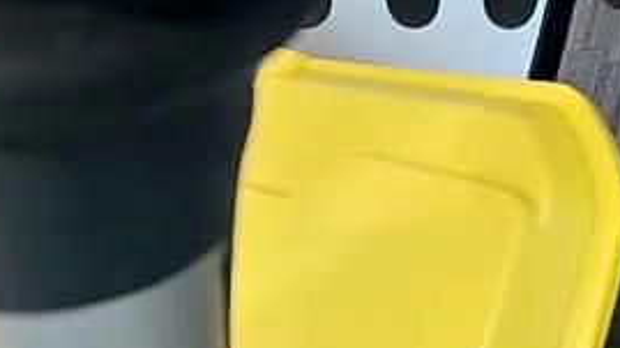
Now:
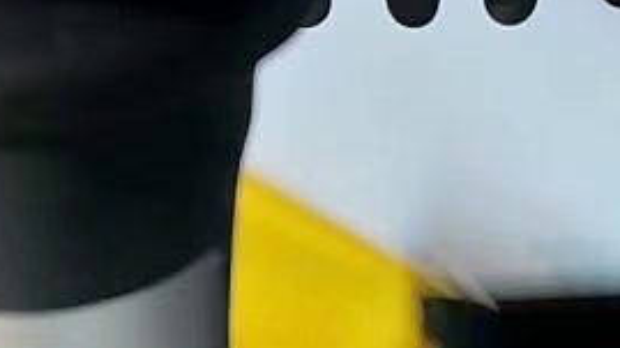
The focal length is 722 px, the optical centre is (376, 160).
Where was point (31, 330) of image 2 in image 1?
on the gripper
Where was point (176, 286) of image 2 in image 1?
on the gripper
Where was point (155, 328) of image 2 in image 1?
on the gripper
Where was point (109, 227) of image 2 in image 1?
on the gripper
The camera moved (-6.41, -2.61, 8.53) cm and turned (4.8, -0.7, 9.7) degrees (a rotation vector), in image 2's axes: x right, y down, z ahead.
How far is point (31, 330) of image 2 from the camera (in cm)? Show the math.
In image 1: it moves with the camera, so can't triangulate
Depth by eye ≈ 6.2 cm
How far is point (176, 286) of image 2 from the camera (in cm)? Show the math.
In image 1: it moves with the camera, so can't triangulate
Depth by eye ≈ 6.5 cm
